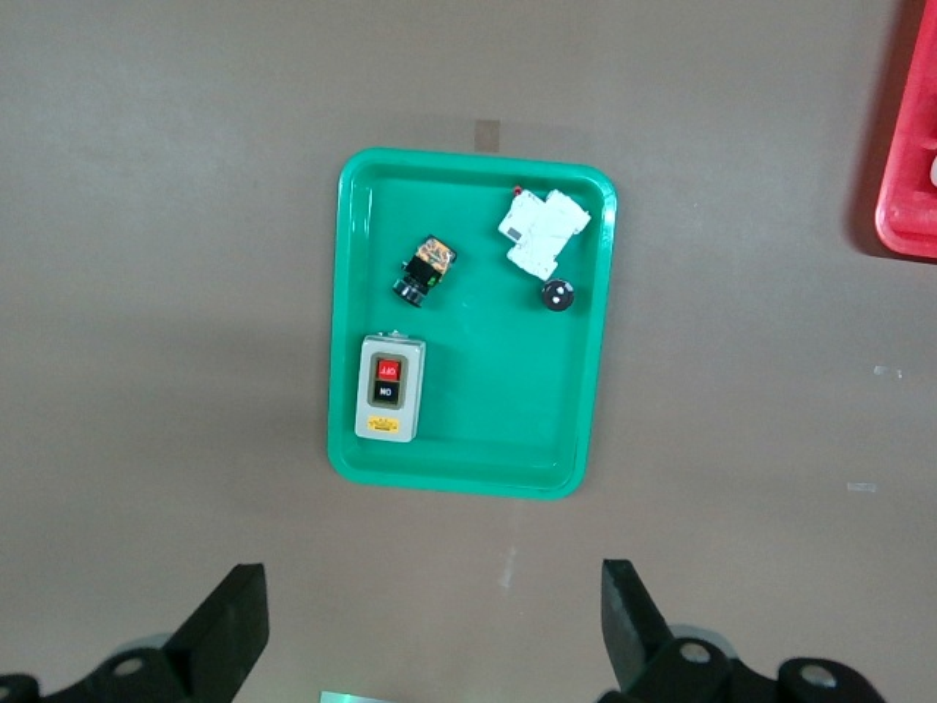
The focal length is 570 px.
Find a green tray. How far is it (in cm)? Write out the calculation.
Location: (513, 365)
Endpoints: (451, 489), (481, 155)
Apparent span = sqrt((481 - 451)**2 + (489 - 155)**2) = 335 px
Physical span ~ 33.0 cm
Distance from the camera = focal length * physical span / apparent span = 570 * 33.0 / 335 = 56.1 cm
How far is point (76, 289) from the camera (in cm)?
58.1
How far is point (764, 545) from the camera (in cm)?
61.6
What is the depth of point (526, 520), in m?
0.616
